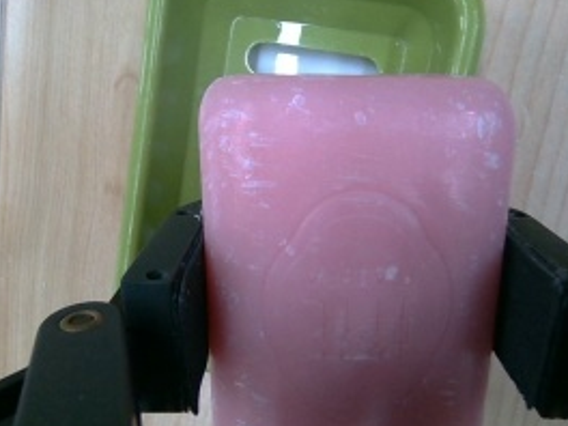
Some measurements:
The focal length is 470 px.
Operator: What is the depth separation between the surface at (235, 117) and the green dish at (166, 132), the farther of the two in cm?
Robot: around 7.7 centimetres
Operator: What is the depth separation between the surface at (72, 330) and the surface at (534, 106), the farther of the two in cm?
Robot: around 8.4 centimetres
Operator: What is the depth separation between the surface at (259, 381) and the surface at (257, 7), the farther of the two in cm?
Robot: around 8.0 centimetres
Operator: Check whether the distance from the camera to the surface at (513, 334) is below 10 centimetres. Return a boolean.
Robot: true
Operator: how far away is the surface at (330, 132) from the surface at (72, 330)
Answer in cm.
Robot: around 4.6 centimetres
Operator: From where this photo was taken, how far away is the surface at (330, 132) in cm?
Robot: around 6.6 centimetres
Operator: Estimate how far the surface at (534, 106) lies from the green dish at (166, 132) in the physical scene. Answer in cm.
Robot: around 11.8 centimetres
